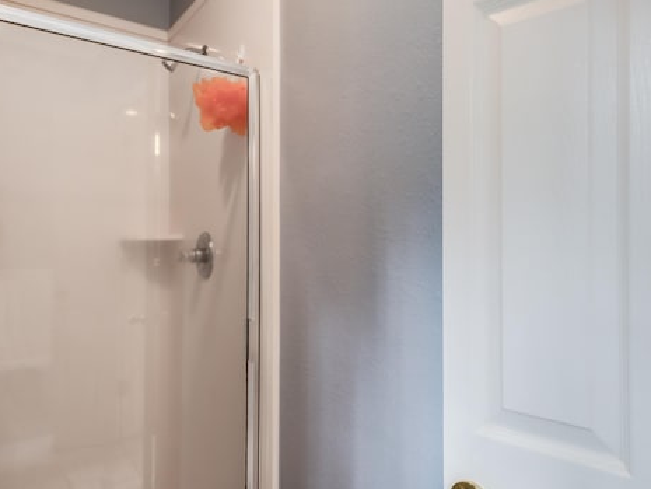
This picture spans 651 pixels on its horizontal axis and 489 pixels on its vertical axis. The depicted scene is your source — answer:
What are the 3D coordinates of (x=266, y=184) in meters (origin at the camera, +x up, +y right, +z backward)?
(0.16, -0.16, -1.29)

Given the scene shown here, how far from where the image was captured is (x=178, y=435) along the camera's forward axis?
156cm

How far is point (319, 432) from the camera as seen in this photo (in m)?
1.07

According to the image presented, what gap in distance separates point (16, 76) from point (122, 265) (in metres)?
0.58

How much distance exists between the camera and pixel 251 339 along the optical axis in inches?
52.1

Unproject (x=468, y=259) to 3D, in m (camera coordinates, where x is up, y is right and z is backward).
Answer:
(-0.02, 0.19, -0.61)

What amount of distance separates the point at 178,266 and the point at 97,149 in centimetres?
45

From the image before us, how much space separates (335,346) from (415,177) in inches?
16.7

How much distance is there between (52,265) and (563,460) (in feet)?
4.75

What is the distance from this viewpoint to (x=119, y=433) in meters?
1.57

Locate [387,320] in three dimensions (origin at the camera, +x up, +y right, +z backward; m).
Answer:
(-0.15, 0.12, -0.90)

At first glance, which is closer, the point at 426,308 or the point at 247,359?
the point at 426,308

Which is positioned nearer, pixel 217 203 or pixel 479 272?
pixel 479 272

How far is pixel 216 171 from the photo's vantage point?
1481 mm

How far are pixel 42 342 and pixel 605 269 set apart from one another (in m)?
1.53

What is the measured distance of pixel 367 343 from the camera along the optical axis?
3.10 feet

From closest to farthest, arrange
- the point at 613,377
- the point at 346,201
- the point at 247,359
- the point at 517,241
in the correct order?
the point at 613,377 < the point at 517,241 < the point at 346,201 < the point at 247,359

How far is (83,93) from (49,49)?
210 mm

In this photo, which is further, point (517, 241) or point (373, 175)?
point (373, 175)

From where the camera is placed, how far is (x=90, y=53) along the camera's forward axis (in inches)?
52.2

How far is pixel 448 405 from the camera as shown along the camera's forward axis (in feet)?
2.10

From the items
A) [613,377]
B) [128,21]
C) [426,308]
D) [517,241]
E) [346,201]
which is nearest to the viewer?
[613,377]

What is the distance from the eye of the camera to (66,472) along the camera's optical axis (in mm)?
1519
